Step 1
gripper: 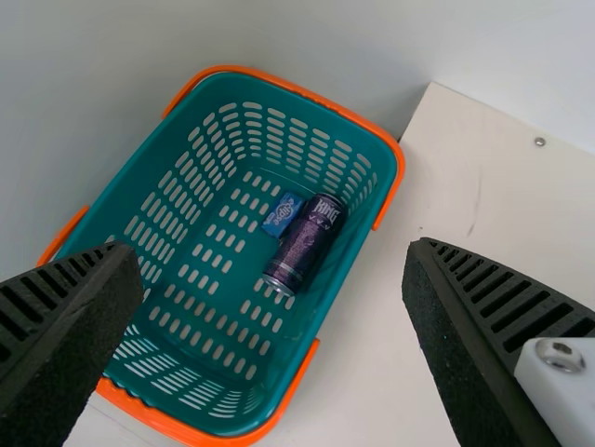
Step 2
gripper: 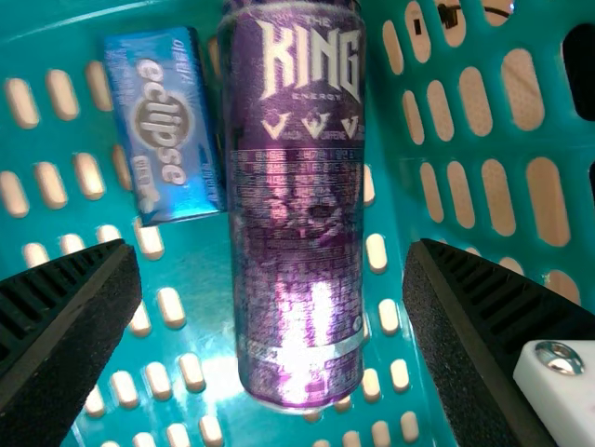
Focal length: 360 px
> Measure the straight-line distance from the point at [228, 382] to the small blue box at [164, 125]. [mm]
134
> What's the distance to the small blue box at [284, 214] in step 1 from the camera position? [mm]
568
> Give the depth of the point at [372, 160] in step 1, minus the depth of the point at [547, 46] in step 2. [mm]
366
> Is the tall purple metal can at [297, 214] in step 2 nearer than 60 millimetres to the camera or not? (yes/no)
No.
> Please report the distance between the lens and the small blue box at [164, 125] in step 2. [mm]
145
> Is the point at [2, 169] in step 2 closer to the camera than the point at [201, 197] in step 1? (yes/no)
Yes.
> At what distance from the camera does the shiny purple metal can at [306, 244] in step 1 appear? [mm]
519
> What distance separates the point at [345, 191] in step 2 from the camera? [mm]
124
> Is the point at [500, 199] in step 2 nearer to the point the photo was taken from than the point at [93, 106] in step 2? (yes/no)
Yes.
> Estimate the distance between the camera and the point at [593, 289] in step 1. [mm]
426
